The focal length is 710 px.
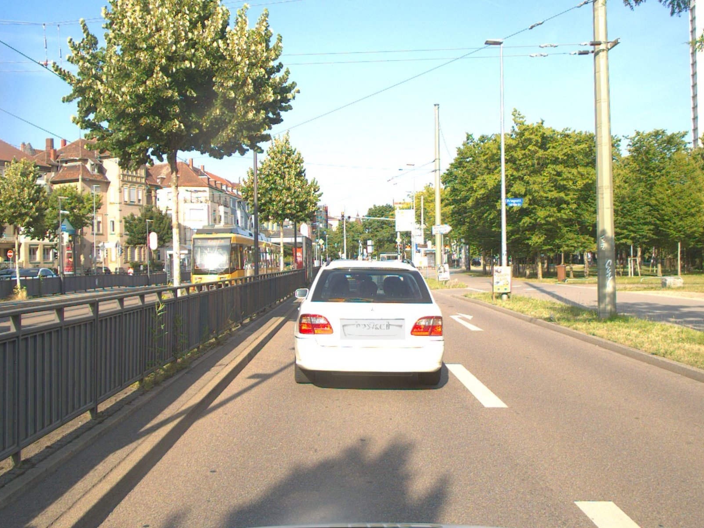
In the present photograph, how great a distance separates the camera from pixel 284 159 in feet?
95.2

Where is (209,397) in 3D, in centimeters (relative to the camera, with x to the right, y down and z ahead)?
(-148, 132, 735)

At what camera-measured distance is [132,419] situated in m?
6.19

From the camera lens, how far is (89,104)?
37.1 ft

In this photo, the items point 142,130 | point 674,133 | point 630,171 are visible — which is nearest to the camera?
point 142,130

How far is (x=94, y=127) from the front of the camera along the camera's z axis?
11883mm

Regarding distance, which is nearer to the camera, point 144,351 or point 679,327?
point 144,351

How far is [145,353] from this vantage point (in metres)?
7.34

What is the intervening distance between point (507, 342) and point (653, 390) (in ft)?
15.2

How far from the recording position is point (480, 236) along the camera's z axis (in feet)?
180

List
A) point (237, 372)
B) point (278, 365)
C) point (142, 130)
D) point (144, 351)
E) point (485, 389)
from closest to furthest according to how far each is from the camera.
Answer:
1. point (144, 351)
2. point (485, 389)
3. point (237, 372)
4. point (278, 365)
5. point (142, 130)

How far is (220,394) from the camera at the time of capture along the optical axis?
790cm

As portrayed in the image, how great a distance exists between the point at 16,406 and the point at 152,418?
191 centimetres

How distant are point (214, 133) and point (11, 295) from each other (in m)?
21.6

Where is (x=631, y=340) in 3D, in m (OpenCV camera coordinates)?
(4.81, 1.26, 12.26)

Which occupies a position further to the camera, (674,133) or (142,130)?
(674,133)

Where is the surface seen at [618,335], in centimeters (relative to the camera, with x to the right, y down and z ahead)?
(477, 122, 1276)

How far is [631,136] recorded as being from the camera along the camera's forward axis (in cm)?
4970

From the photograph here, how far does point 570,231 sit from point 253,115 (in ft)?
129

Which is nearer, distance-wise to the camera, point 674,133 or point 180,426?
point 180,426

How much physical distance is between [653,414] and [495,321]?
10.4 m

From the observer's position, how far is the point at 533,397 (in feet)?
26.1

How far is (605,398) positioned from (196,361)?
5051mm
